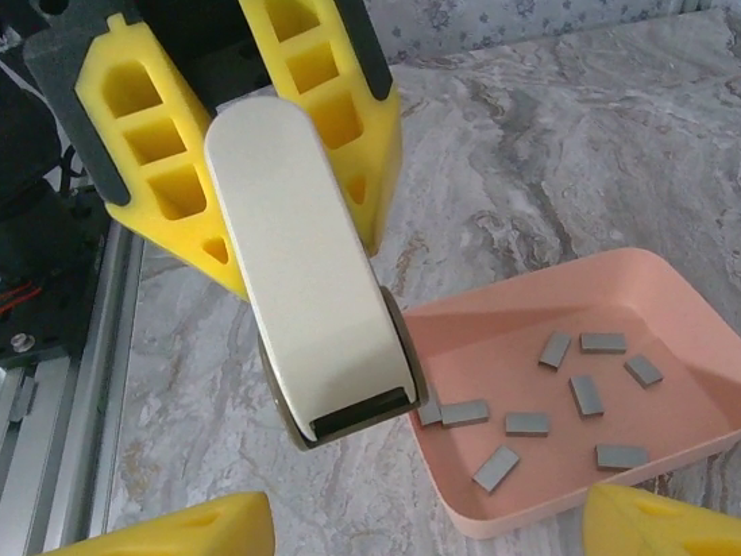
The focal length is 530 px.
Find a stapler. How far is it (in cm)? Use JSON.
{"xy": [343, 370], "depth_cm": 9.1}
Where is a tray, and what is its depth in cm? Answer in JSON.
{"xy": [481, 339], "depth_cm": 34.1}
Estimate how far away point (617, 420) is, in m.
0.299
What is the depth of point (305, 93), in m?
0.118
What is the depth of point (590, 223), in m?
0.415
